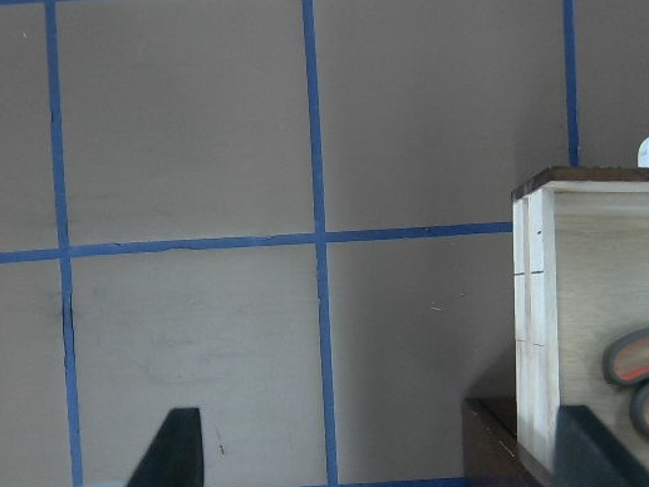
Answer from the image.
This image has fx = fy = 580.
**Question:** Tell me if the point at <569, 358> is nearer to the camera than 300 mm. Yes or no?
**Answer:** No.

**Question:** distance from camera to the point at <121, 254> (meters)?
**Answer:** About 0.545 m.

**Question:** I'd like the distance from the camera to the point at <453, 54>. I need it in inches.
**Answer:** The point at <453, 54> sits about 21.6 in away.

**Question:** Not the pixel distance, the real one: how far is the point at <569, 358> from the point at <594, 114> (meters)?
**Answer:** 0.255 m

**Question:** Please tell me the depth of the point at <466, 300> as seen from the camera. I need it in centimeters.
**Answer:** About 53.9 cm from the camera.

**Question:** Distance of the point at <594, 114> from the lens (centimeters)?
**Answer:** The camera is 54.5 cm from the point at <594, 114>.

